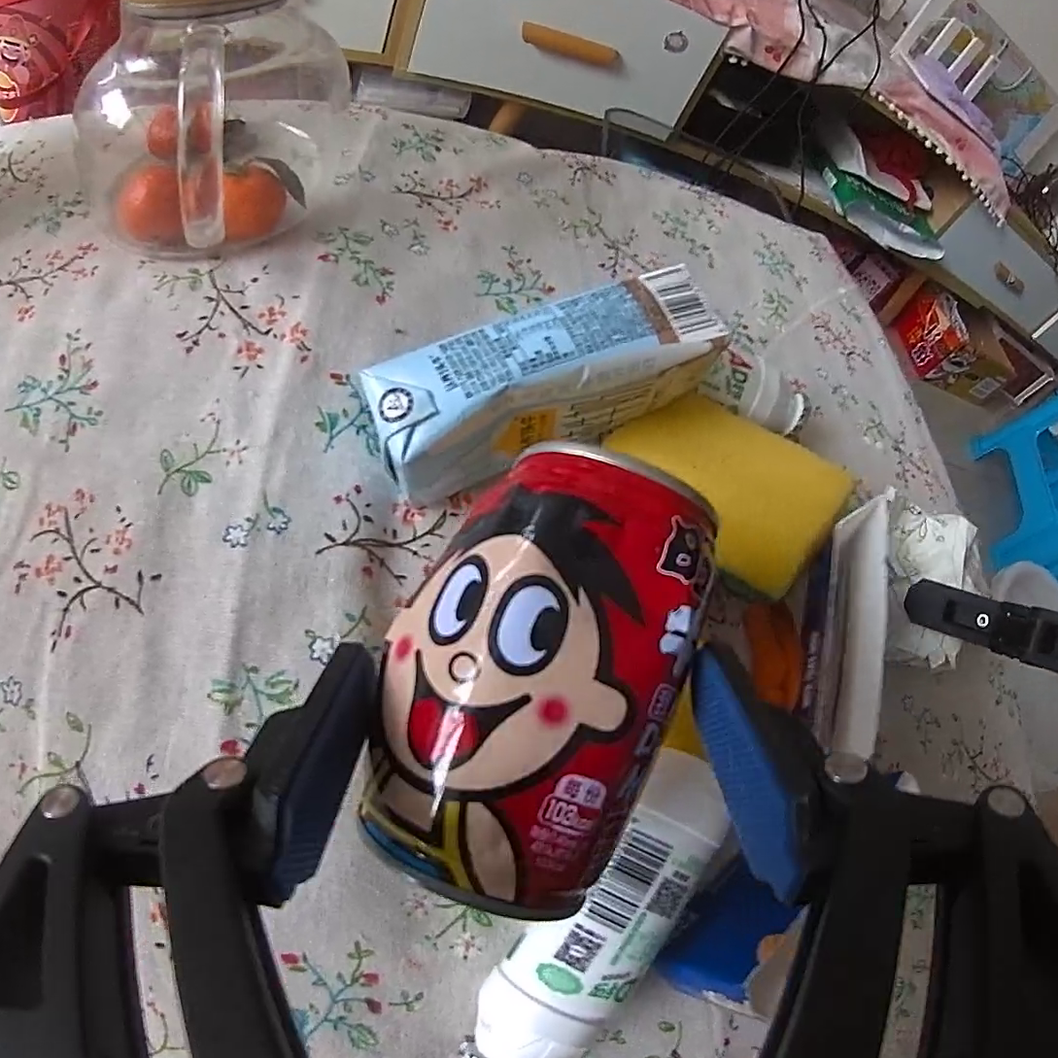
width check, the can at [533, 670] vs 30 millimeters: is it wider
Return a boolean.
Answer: True
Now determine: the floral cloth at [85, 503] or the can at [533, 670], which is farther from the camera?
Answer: The floral cloth.
